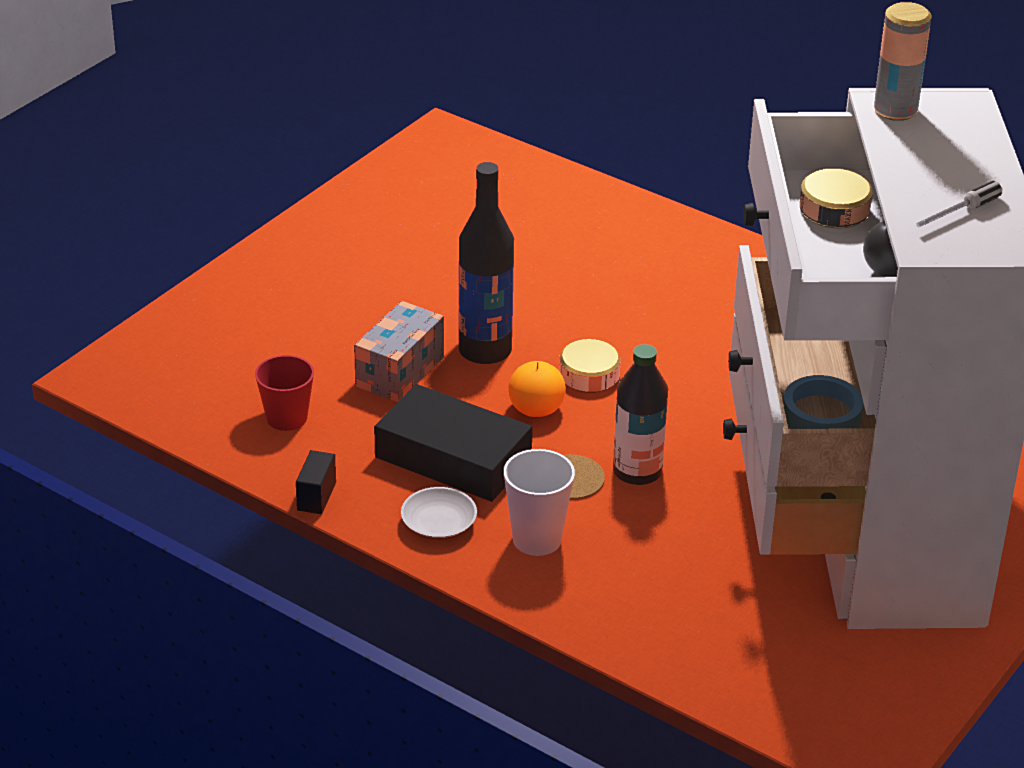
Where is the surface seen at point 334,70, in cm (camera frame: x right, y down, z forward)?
(-43.5, -76.8, 573.3)

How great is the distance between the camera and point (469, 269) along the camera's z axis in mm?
3199

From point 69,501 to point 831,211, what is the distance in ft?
3.204

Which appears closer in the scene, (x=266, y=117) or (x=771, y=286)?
(x=771, y=286)

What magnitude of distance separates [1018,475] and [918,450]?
0.460 meters

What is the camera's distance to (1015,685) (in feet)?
13.424

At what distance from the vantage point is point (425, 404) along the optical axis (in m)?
3.125

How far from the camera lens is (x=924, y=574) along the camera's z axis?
9.261 ft

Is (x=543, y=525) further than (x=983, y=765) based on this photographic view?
No

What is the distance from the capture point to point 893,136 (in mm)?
2759

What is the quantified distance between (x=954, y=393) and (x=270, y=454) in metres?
0.951

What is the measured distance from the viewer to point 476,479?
304.3 centimetres

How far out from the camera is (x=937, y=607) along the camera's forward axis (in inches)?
112.48

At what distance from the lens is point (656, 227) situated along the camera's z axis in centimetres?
356.8

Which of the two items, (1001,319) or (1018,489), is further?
(1018,489)

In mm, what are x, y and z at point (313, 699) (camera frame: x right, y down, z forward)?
(-231, 367, 2722)

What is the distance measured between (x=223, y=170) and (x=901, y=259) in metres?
3.033
